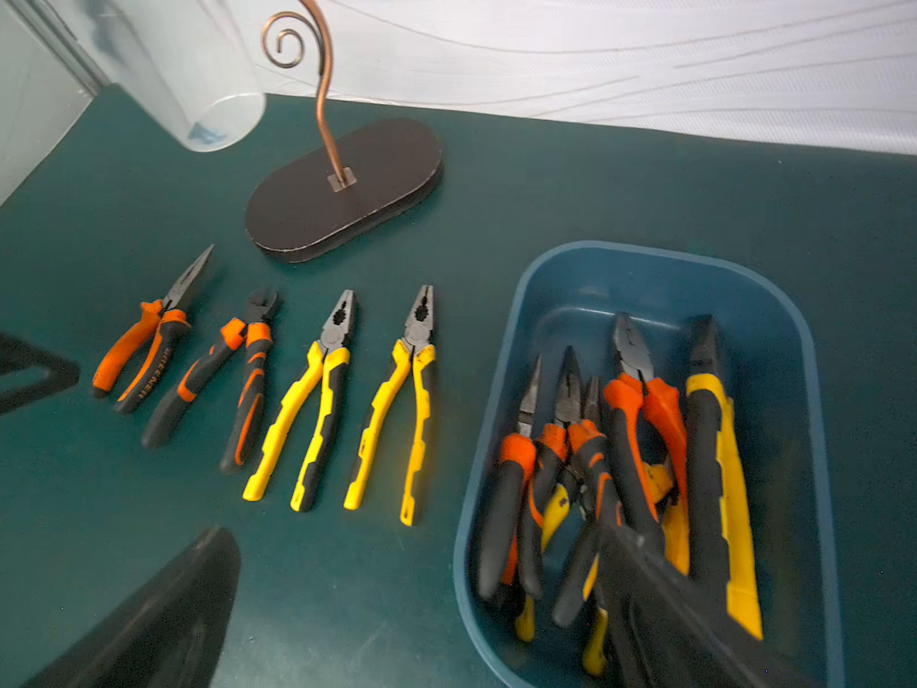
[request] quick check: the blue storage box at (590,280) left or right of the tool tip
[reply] Confirmed: right.
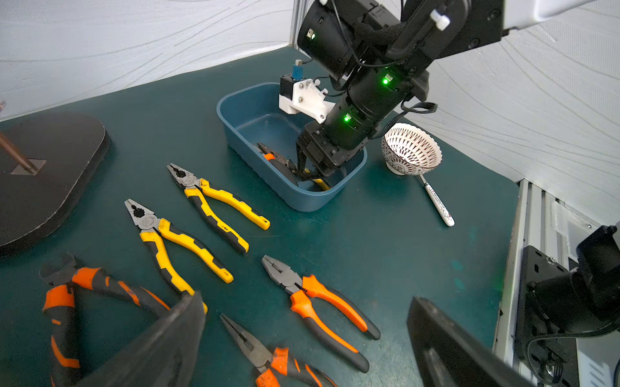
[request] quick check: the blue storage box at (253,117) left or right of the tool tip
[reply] Confirmed: left.
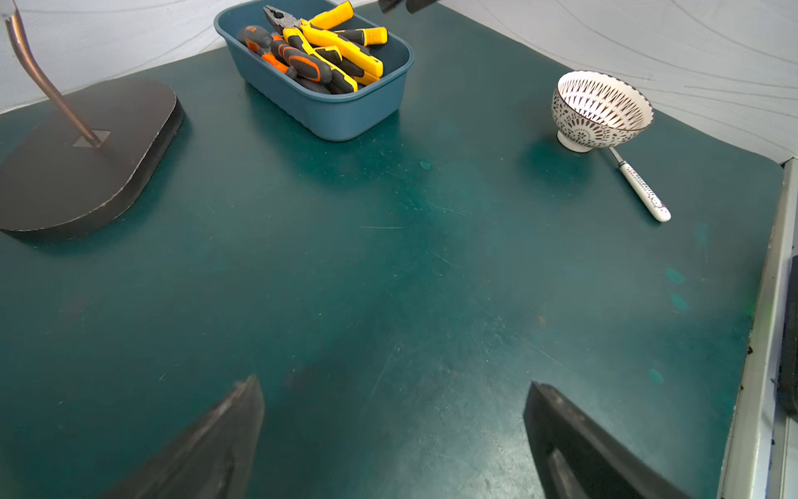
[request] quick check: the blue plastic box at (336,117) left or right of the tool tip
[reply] Confirmed: left.
